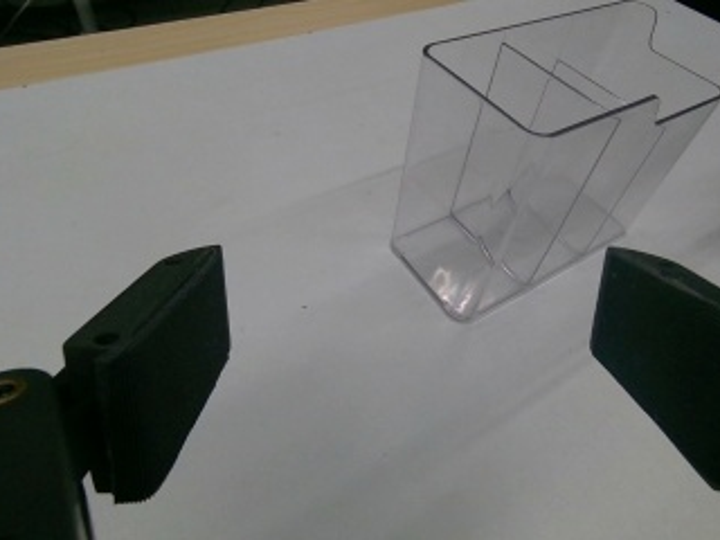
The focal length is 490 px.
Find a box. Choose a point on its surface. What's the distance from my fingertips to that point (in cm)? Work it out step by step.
Where the fingertips would meet: pixel (424, 278), depth ≈ 11.2 cm
Box: pixel (550, 151), depth ≈ 15.1 cm
Forward = object depth - fingertip depth = 15.1 - 11.2 = 3.9 cm
Right of the fingertips ≈ 4.3 cm
Down from the fingertips ≈ -3.9 cm
Distance = √(forward² + right² + down²) = √(3.9² + 4.3² + (-3.9)²) = 7.0 cm
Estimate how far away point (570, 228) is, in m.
0.212
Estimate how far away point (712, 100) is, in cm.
20.2
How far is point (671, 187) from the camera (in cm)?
30.5
